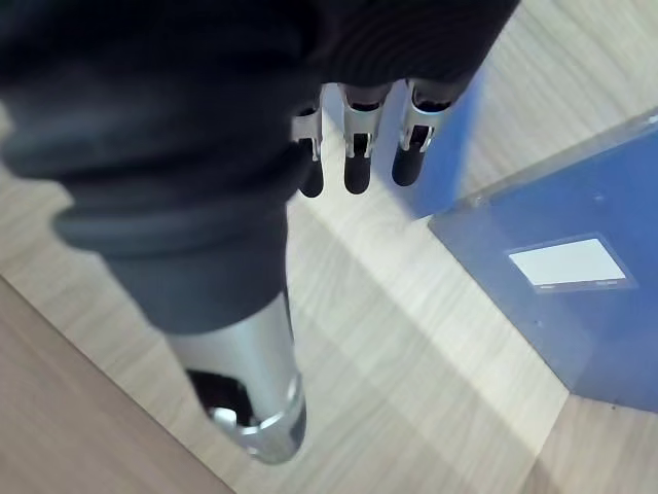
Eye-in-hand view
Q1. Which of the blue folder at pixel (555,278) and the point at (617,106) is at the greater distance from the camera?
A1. the blue folder at pixel (555,278)

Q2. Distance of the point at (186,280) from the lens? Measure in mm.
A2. 47 millimetres

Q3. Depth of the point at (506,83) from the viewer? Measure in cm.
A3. 23.3 centimetres

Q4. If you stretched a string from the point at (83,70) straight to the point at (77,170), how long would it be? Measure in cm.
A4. 1.3 centimetres

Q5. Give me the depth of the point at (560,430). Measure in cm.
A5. 38.1 centimetres

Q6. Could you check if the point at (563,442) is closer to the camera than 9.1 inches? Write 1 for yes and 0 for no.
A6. 0

